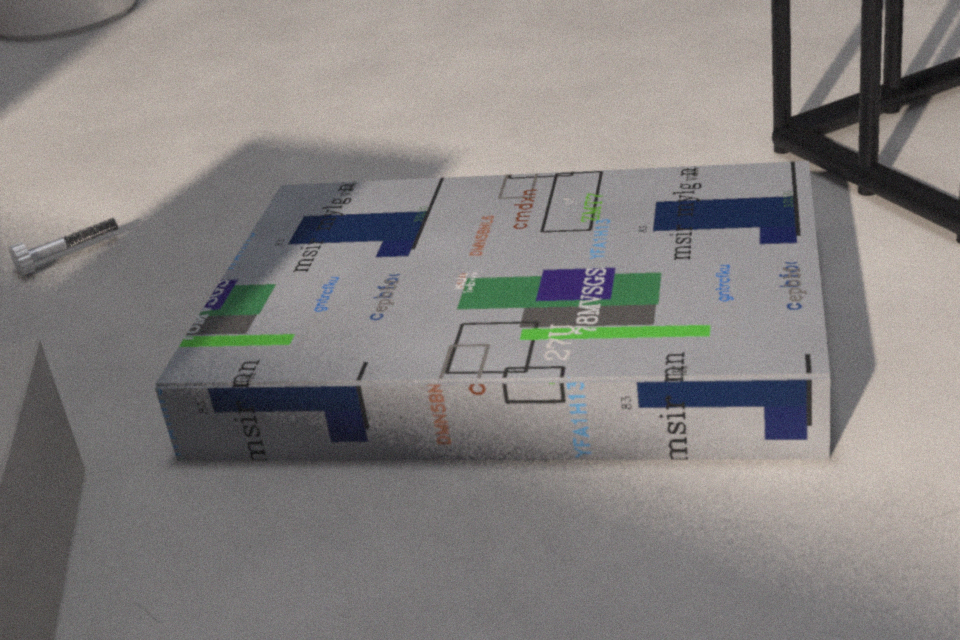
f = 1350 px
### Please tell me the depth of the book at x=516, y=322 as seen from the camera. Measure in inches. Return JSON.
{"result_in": 14.3}

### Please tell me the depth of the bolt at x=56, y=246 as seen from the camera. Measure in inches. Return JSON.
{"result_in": 19.0}

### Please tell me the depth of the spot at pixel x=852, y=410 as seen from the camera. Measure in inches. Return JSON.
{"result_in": 13.9}

